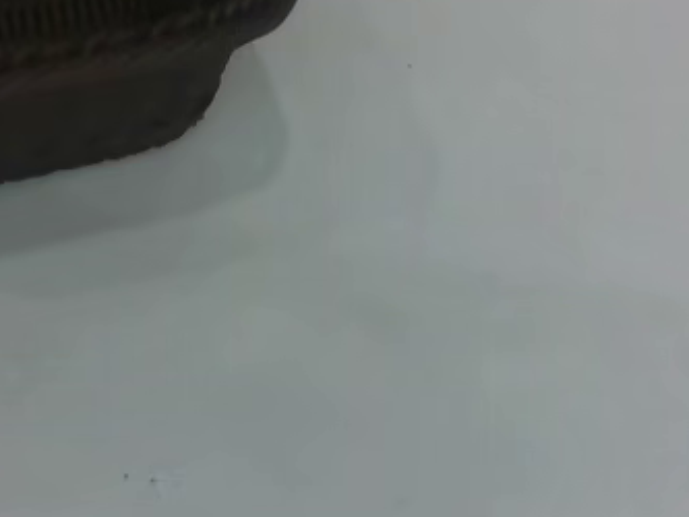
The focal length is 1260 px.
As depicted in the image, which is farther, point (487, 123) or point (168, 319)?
point (487, 123)

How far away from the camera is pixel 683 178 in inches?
22.16

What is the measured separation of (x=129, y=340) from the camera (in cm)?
47.5

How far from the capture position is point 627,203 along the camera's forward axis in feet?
1.80

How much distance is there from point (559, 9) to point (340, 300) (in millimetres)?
199

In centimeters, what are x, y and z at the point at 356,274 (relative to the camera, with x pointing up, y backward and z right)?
(-0.6, -50.9, 0.5)

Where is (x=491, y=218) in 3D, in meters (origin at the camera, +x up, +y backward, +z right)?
(0.017, -0.534, 0.061)

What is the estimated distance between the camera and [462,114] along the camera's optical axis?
1.848 feet

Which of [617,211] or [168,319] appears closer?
[168,319]

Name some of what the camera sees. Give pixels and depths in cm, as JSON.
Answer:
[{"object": "basket", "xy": [7, 114], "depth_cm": 42.9}]

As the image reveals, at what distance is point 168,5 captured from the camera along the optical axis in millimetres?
525

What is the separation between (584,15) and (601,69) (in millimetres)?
33

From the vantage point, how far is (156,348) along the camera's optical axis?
47.5cm

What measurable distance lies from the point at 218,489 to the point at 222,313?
2.90 inches

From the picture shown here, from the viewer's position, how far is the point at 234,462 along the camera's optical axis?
1.491ft

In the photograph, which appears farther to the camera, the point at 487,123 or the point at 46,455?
the point at 487,123

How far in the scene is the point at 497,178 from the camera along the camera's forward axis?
54.7 centimetres

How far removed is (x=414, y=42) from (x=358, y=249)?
4.67 inches
